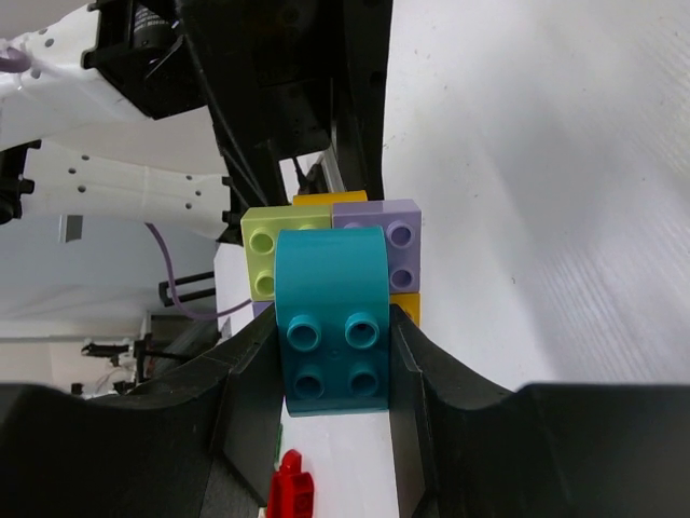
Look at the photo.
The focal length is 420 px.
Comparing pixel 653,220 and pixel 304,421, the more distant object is pixel 304,421.
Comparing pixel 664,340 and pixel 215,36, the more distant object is pixel 664,340.
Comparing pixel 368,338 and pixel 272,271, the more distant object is pixel 272,271.
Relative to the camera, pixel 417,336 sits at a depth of 108 millimeters.
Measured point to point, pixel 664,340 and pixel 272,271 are 225 millimeters apart.
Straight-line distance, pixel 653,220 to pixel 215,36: 252 millimeters.
